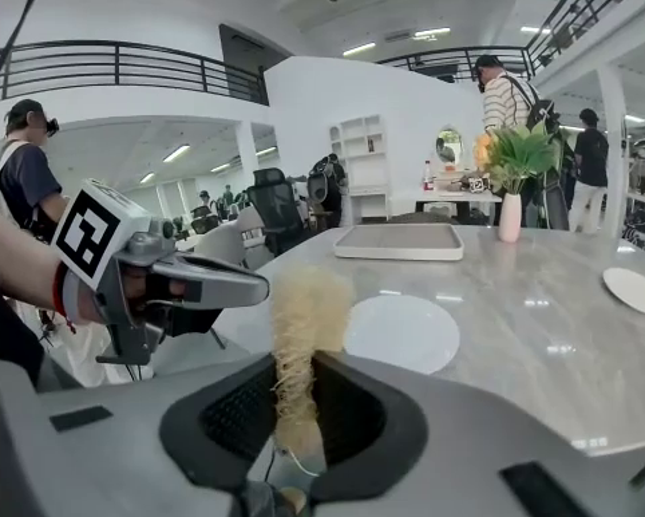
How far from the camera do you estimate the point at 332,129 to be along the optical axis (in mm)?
3059

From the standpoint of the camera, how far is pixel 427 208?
4.412 ft

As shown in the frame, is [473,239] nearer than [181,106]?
Yes

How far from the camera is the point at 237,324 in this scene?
0.328 meters

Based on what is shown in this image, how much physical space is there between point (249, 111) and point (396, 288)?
13.183 feet

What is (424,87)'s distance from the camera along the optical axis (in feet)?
7.868

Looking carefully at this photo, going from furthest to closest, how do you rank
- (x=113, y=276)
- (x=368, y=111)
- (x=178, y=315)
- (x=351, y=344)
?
(x=368, y=111) > (x=351, y=344) > (x=178, y=315) > (x=113, y=276)

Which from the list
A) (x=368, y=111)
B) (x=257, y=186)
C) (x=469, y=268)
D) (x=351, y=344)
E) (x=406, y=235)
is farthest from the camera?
(x=368, y=111)

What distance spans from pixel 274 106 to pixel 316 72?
3.304ft

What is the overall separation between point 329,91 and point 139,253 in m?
3.917

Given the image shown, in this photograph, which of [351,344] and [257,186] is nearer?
[351,344]

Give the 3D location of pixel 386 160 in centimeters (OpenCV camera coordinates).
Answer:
(103.2, -154.1, 296.4)

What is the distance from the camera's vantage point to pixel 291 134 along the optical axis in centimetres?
332.5

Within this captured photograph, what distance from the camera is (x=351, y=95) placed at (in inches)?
108.89

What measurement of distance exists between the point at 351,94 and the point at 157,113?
2972 mm

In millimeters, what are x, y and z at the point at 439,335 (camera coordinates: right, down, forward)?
(149, 98, 235)

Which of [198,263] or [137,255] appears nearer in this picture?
[137,255]

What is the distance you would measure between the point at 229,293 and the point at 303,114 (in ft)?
12.957

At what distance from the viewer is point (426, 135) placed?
2659mm

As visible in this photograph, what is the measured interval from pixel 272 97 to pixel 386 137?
234.1cm

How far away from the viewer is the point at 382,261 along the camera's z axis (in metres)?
0.457

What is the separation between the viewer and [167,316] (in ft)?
0.522

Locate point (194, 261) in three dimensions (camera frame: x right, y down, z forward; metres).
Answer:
(-0.129, 0.005, 0.181)
